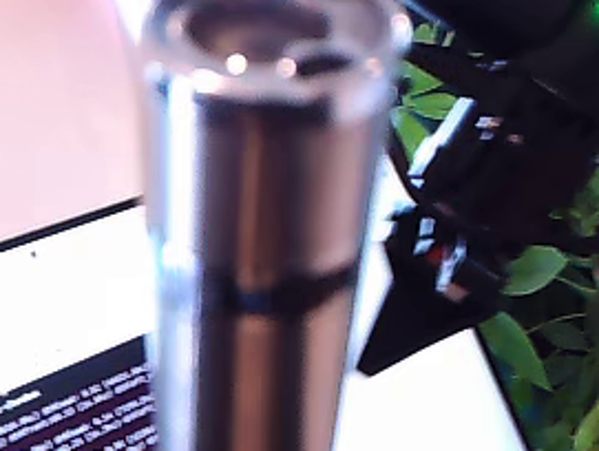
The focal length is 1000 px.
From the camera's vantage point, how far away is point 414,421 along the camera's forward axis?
0.589 m

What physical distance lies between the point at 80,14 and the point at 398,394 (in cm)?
28.2

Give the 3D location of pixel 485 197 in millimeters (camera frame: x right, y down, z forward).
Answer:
(78, -11, 440)

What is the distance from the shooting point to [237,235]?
0.068 m

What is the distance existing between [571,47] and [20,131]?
268mm

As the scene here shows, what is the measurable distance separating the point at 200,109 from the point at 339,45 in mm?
11

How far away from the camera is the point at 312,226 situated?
2.70 inches

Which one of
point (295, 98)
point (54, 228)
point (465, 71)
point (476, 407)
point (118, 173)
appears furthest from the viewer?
point (476, 407)

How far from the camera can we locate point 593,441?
687 millimetres

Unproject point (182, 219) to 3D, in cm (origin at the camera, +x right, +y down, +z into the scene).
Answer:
(-0.8, 0.0, 7.0)

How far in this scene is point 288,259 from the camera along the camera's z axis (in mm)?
69

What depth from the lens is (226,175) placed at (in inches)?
2.60

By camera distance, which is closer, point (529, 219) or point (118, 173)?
point (529, 219)

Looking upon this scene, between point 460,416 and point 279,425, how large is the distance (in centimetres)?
55.0

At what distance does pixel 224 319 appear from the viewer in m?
0.073

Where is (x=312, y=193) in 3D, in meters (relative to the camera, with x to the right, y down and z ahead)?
(0.001, -0.002, 0.067)

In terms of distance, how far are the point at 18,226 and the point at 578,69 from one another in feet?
0.885

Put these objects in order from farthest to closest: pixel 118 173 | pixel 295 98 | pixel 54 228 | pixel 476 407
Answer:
pixel 476 407
pixel 118 173
pixel 54 228
pixel 295 98

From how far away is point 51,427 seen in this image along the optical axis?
462 mm

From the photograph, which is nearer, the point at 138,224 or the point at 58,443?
the point at 58,443

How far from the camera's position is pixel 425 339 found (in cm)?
47.5

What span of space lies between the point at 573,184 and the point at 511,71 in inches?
2.14

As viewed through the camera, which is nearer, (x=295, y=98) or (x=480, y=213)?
(x=295, y=98)
